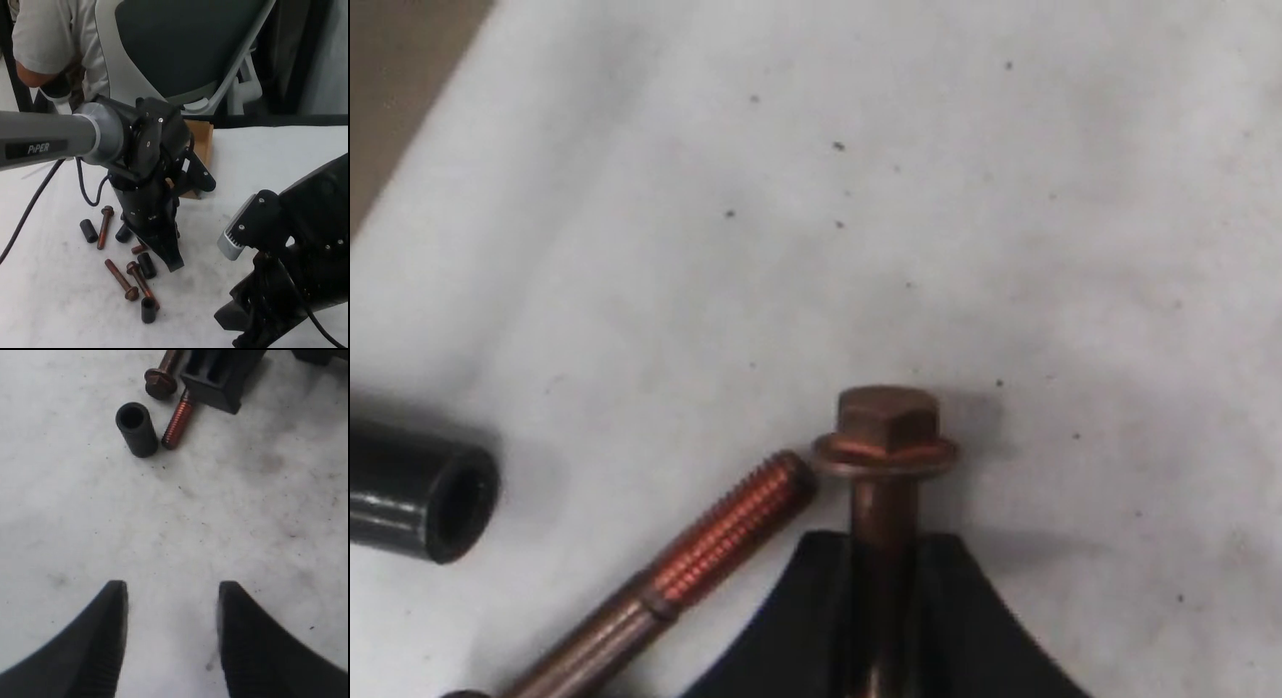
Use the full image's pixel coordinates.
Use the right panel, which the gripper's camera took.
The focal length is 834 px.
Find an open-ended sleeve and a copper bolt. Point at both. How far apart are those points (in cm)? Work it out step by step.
Open-ended sleeve: pixel (407, 490), depth ≈ 12.0 cm
Copper bolt: pixel (886, 443), depth ≈ 10.9 cm
Gap across the image ≈ 6.8 cm
Depth gap = 12.0 - 10.9 = 1.1 cm
Distance = sqrt(gap across the image^2 + depth gap^2) = sqrt(6.8^2 + 1.1^2) = 6.9 cm
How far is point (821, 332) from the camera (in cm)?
12.5
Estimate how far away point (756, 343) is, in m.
0.126
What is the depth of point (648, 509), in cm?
13.1
